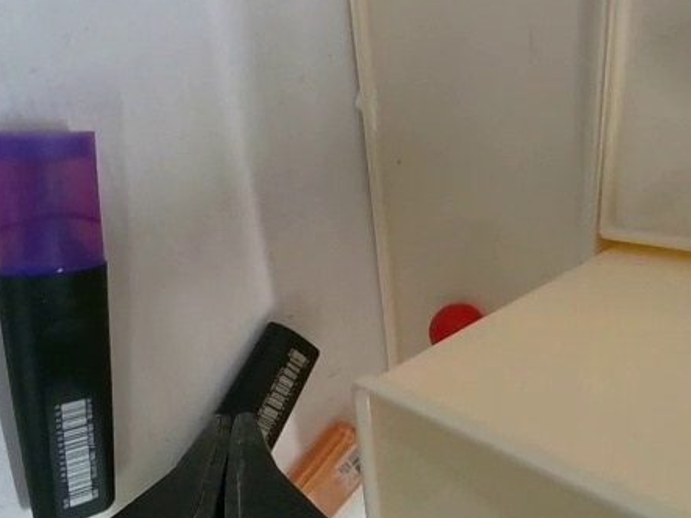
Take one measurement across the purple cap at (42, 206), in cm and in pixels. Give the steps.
Physical size ≈ 3.2 cm
Edge pixels: (37, 132), (48, 272)
Apparent size = sqrt((48 - 37)^2 + (272 - 132)^2) = 140 px
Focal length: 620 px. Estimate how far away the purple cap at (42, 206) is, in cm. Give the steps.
Distance from the camera = focal length * physical size / apparent size = 620 * 3.2 / 140 = 14.2 cm
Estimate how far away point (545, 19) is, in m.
0.146
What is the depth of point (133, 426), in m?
0.189
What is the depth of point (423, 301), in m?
0.220
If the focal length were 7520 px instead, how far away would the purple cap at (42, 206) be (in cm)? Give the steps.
Distance from the camera = focal length * physical size / apparent size = 7520 * 3.2 / 140 = 171.9 cm
